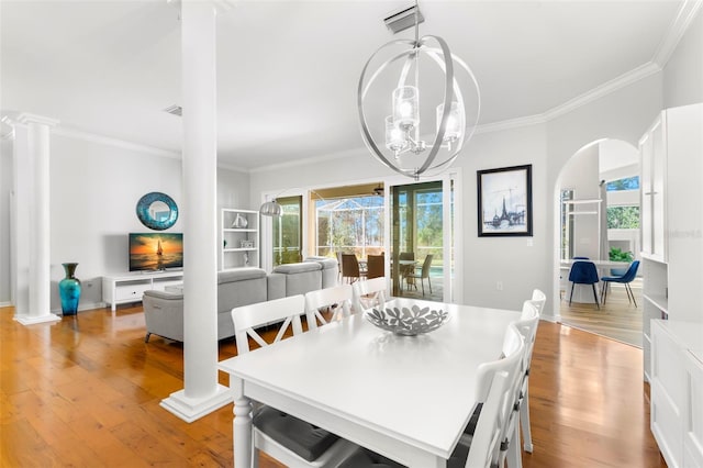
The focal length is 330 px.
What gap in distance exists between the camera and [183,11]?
2.20m

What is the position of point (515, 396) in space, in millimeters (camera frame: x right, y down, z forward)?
(634, 626, 1268)

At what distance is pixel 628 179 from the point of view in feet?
30.8

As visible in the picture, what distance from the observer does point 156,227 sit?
5.90m

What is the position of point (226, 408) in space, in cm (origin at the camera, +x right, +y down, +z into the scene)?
(-85, 119, 224)

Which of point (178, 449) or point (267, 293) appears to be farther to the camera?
point (267, 293)

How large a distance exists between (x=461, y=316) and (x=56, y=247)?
229 inches

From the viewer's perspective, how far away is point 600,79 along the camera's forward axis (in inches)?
131

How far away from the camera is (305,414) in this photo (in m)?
1.07

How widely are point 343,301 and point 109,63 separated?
10.0 ft

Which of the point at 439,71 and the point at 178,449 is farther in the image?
the point at 439,71

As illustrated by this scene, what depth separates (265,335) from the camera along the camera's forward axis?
389 centimetres

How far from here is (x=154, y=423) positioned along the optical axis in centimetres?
206

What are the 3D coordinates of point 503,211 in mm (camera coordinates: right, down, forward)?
(2101, -311, 4531)

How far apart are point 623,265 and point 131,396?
7.15 meters

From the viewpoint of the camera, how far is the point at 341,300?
2.17m

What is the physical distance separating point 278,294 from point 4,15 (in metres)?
3.31

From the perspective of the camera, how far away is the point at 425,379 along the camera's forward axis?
1.13 metres

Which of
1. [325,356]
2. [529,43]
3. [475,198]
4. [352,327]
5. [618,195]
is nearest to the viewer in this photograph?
[325,356]

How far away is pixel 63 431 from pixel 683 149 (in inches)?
161

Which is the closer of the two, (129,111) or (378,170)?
(129,111)

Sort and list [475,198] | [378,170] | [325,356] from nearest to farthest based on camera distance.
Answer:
1. [325,356]
2. [475,198]
3. [378,170]

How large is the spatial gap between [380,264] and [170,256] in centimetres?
372
